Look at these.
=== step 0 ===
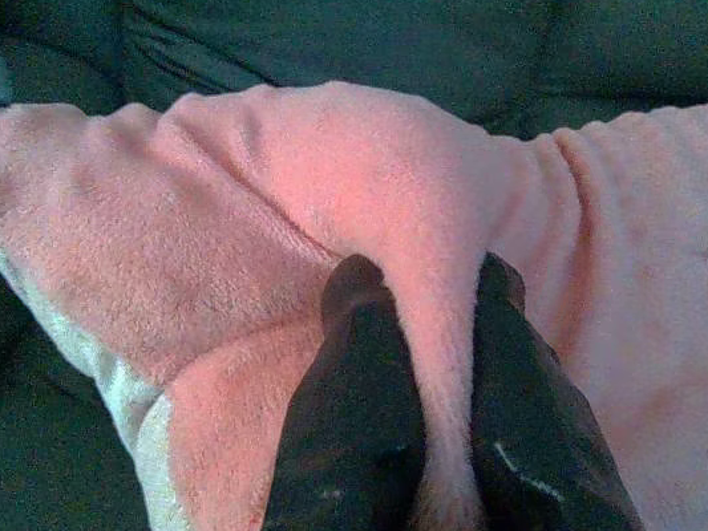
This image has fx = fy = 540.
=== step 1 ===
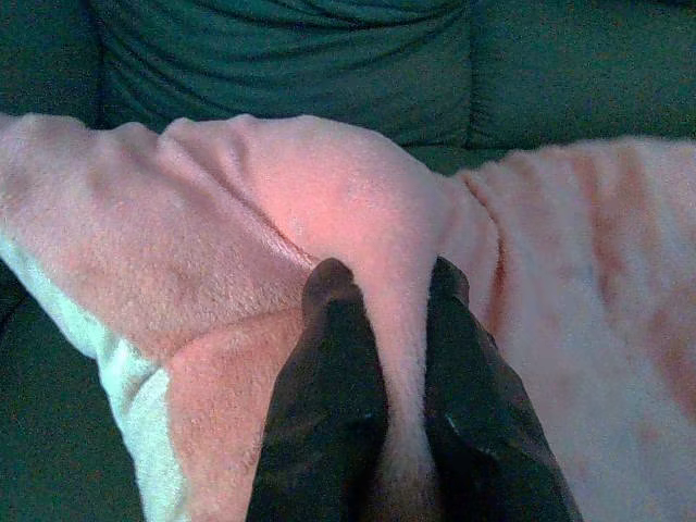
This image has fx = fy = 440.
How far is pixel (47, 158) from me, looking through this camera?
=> Approximately 12.5 cm
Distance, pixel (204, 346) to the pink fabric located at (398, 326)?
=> Approximately 5.5 cm
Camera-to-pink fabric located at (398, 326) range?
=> Approximately 6.7 cm
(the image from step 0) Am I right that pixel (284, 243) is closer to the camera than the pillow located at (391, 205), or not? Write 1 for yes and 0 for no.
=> 0
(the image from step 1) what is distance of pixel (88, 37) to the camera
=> Approximately 45.1 cm
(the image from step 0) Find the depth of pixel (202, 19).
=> Approximately 52.2 cm
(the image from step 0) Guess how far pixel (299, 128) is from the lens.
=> Approximately 12.0 cm
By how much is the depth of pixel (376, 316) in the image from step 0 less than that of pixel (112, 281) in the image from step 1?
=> 4.0 cm
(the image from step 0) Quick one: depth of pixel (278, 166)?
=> Approximately 11.8 cm
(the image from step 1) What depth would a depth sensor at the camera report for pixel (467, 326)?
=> Approximately 6.8 cm
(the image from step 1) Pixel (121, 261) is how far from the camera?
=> Approximately 11.0 cm
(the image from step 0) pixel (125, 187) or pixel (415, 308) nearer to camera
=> Pixel (415, 308)
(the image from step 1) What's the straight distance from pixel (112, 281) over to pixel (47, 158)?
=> Approximately 4.6 cm
